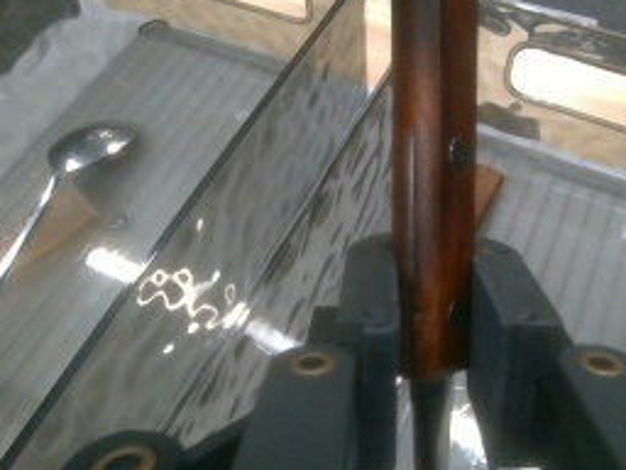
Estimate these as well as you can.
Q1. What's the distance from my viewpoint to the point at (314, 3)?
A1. 26.5 centimeters.

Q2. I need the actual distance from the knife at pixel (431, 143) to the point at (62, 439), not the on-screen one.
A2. 13.8 centimeters.

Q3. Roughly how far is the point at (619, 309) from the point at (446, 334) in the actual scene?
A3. 17.0 centimeters.

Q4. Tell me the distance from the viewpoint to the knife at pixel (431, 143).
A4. 8.2 centimeters.

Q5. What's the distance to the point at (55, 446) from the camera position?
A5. 15.7 centimeters.

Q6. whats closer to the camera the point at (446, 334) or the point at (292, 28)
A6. The point at (446, 334).

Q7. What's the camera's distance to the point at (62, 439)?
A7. 15.9 centimeters.

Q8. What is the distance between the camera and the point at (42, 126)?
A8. 30.3 centimeters.

